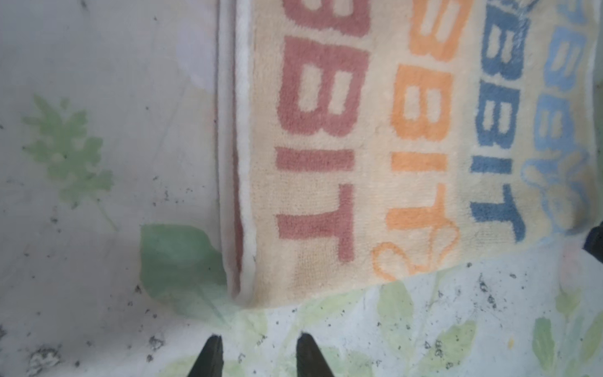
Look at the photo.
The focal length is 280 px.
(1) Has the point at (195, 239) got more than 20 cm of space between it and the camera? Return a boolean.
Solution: false
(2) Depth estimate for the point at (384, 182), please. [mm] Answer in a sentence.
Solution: The point at (384, 182) has a depth from the camera of 146 mm.
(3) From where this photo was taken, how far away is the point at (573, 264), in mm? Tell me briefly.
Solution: The depth of the point at (573, 264) is 266 mm.
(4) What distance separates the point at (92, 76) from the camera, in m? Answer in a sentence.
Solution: Looking through the camera, the point at (92, 76) is about 0.089 m away.
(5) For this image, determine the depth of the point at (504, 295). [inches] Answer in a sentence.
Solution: Seen from the camera, the point at (504, 295) lies at a depth of 8.7 in.
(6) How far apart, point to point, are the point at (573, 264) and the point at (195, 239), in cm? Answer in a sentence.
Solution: The direct distance between the point at (573, 264) and the point at (195, 239) works out to 30.8 cm.
